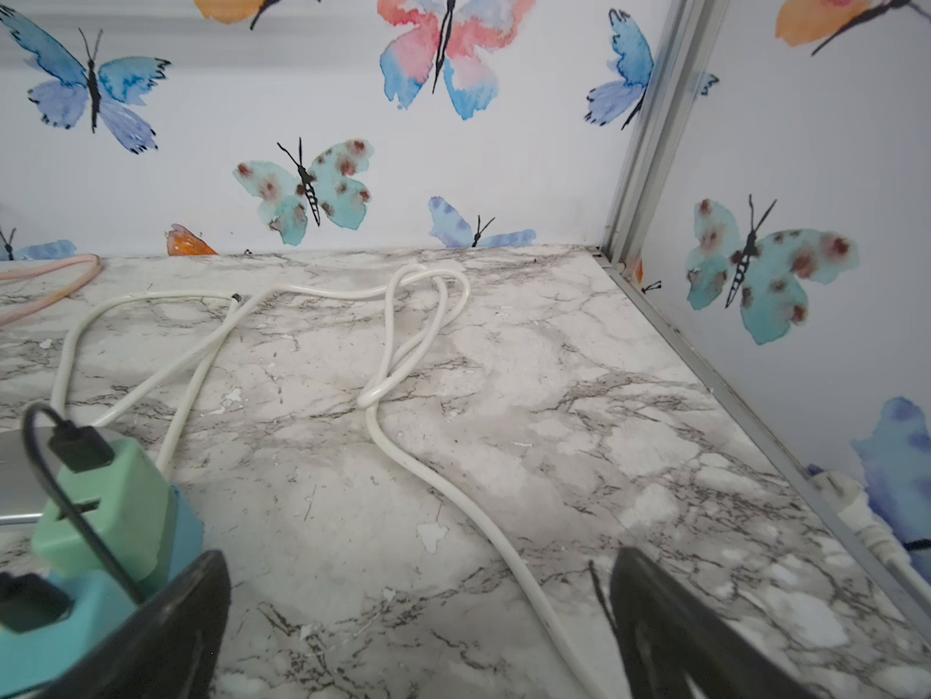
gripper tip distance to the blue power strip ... 10.5 centimetres.
